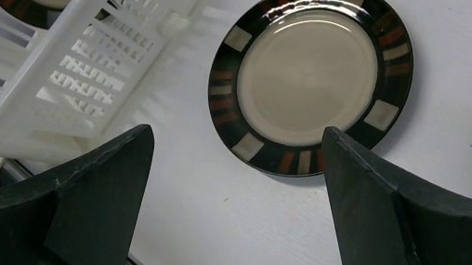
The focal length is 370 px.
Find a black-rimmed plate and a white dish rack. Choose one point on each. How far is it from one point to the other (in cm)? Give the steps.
Black-rimmed plate: at (317, 58), depth ≈ 38.8 cm
White dish rack: at (32, 92), depth ≈ 38.1 cm
Gap across the image ≈ 30.3 cm
Depth gap = 38.8 - 38.1 = 0.7 cm
Total distance = √(gap across the image² + depth gap²) = √(30.3² + 0.7²) = 30.3 cm
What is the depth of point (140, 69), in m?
0.500
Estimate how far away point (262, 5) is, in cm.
43.9
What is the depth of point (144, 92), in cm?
51.0
